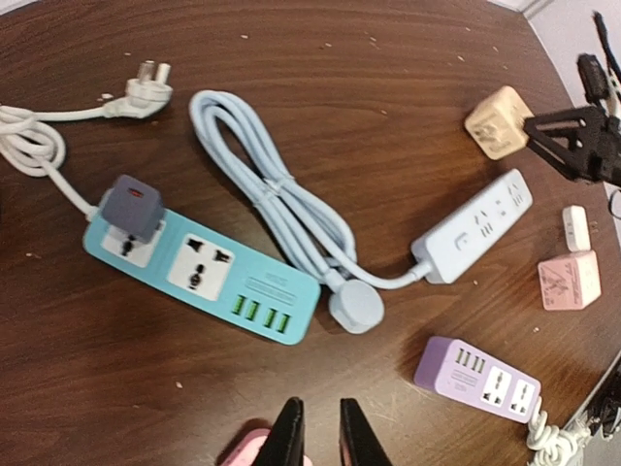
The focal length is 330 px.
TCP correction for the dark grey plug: left by 10.3 cm, up by 3.9 cm
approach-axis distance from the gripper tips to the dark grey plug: 8.7 cm
